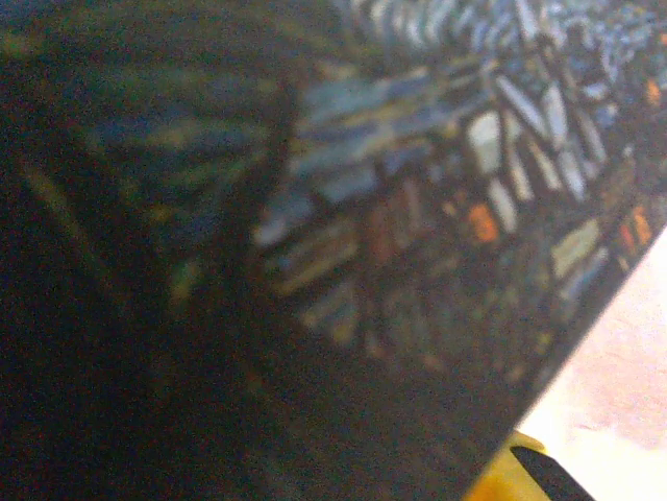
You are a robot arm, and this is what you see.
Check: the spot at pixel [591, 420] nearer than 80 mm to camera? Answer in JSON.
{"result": false}
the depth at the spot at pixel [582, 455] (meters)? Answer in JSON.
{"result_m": 0.171}
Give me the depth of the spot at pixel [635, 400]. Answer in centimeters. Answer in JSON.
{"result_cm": 19.7}
